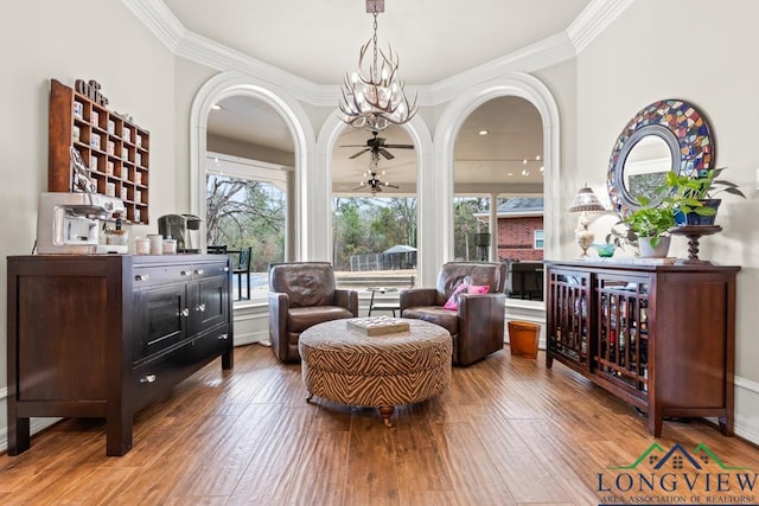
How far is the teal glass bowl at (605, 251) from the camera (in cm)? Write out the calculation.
Edges: (592, 247), (616, 248)
True span ≈ 19.2 cm
Span in the image = √((616 - 592)² + (248 - 247)²) = 24 px
Focal length ≈ 390 px
Depth = focal length × true span / span in the image = 390 × 19.2 / 24 = 312.0 cm
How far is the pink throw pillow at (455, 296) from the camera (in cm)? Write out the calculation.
Edges: (464, 283), (449, 310)
True span ≈ 32.0 cm
Span in the image = √((464 - 449)² + (310 - 283)²) = 31 px
Depth = focal length × true span / span in the image = 390 × 32.0 / 31 = 402.6 cm
